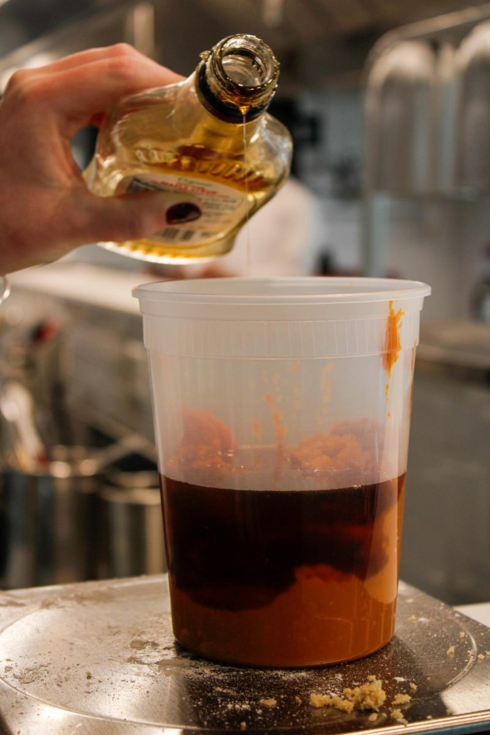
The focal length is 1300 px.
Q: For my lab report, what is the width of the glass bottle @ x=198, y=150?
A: It's about 0.073 meters across.
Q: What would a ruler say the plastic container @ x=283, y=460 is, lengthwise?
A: It measures roughly 0.141 meters.
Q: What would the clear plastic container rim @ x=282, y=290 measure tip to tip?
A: Approximately 0.119 meters.
